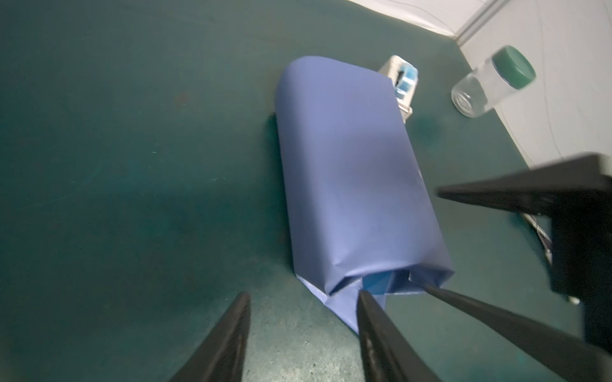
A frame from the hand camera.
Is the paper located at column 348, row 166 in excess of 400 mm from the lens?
No
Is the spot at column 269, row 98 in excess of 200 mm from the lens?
Yes
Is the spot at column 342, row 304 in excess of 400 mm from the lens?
No
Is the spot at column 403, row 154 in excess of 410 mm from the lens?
No
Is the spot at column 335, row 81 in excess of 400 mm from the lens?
No
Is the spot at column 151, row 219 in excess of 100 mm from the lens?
Yes
